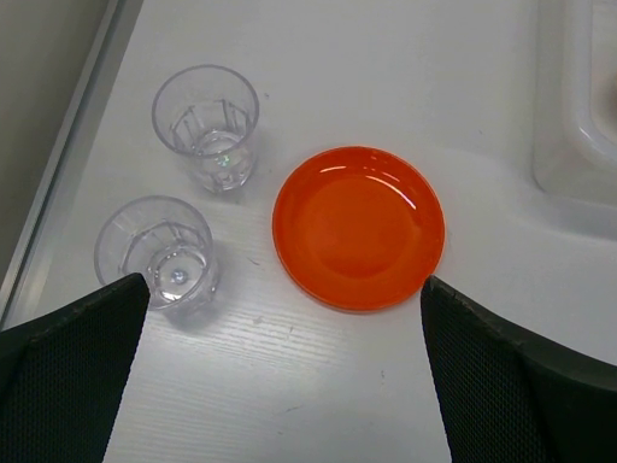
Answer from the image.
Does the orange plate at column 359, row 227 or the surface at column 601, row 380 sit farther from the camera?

the orange plate at column 359, row 227

